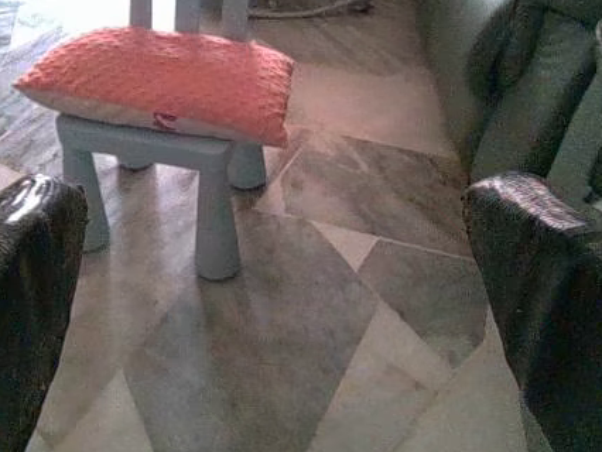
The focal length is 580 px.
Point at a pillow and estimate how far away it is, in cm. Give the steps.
Position in the image: (198, 85)
Endpoints: (37, 62), (286, 96)
Apparent size = sqrt((286 - 37)^2 + (96 - 62)^2) = 251 px
Actual size: about 40.2 cm
Distance = focal length * actual size / apparent size = 580 * 40.2 / 251 = 92.9 cm
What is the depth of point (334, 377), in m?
0.91
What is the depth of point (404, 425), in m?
0.85
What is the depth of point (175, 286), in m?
1.03
